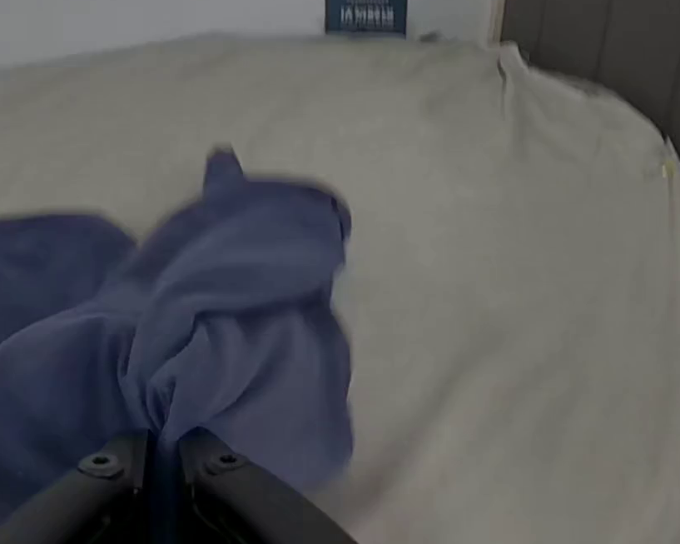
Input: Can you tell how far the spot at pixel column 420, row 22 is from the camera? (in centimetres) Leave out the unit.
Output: 92.6
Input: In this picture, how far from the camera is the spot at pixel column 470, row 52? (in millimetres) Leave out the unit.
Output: 771
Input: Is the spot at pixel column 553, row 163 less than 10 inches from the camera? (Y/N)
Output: N
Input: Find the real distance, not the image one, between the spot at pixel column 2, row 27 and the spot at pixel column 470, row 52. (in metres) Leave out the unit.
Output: 0.915
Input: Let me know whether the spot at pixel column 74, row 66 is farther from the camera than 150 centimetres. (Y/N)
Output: N
